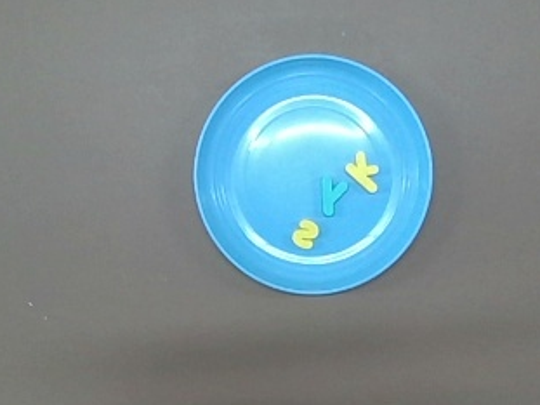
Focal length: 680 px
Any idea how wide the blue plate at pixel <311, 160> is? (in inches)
Somewhere near 7.7 inches.
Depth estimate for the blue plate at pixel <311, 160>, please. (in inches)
The depth is 22.5 inches.
